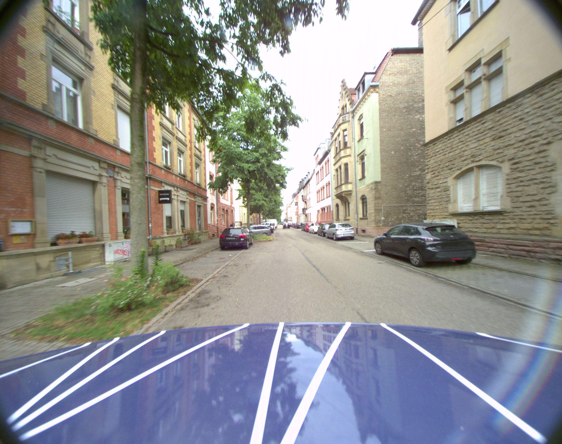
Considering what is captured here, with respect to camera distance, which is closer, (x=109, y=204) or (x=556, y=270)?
(x=556, y=270)

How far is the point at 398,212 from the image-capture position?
51.9 ft

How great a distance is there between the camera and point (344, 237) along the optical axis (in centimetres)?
1576

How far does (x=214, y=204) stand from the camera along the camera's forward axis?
73.9 feet

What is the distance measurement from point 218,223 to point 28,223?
17.6 metres

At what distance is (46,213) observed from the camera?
6269mm

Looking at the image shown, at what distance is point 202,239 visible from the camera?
18391mm

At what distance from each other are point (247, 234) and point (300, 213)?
175 ft

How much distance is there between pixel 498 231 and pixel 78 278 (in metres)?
14.5

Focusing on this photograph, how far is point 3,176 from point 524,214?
49.3ft

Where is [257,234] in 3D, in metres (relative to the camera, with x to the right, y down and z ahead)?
(-2.53, 1.07, 20.52)

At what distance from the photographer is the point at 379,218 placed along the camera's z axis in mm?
15820

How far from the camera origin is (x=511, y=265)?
631 cm

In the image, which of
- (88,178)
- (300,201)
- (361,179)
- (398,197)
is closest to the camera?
(88,178)

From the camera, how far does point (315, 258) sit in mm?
9476

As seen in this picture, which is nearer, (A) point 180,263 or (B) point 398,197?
(A) point 180,263

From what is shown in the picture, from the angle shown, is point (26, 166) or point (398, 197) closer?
point (26, 166)

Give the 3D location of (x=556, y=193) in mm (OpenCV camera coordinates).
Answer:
(7734, -864, 5572)

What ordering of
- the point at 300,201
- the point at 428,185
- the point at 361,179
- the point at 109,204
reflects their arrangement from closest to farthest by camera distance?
the point at 109,204 < the point at 428,185 < the point at 361,179 < the point at 300,201

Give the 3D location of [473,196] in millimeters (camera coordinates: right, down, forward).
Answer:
(7824, -1116, 8076)

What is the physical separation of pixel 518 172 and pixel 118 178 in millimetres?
15235

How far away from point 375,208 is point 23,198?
18037mm

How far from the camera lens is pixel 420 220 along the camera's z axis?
1591cm
